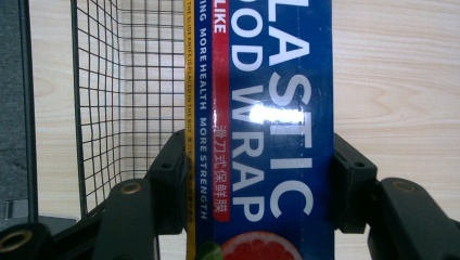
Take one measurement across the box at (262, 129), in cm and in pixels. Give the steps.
Real span ≈ 4.8 cm
Edges: (186, 130), (333, 129)
Apparent span = √((333 − 186)² + (130 − 129)²) = 147 px
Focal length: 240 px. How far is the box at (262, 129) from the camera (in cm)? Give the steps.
Depth = focal length × real span / apparent span = 240 × 4.8 / 147 = 7.8 cm
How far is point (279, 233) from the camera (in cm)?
7.2
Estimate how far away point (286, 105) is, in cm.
7.6
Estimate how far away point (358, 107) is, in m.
0.252
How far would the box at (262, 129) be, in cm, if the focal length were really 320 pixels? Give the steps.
Depth = focal length × real span / apparent span = 320 × 4.8 / 147 = 10.4 cm
